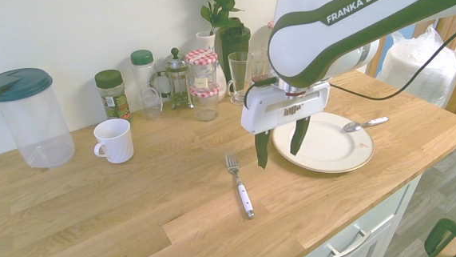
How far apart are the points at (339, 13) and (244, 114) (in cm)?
25.4
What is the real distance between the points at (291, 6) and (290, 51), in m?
0.13
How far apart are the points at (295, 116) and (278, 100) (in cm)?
6.6
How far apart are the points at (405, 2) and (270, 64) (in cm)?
27.2
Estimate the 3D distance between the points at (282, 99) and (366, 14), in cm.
25.5
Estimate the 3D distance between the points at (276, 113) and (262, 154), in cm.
9.8
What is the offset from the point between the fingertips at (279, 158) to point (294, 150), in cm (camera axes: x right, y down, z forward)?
3.5, -1.5, 1.4
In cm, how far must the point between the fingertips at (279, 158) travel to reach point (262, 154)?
6.1
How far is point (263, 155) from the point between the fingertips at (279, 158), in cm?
6.1
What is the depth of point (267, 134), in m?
0.60
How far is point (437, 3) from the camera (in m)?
0.29
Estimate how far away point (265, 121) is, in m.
0.57
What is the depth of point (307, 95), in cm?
60.6
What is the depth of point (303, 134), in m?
0.67
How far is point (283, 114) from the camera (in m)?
0.59
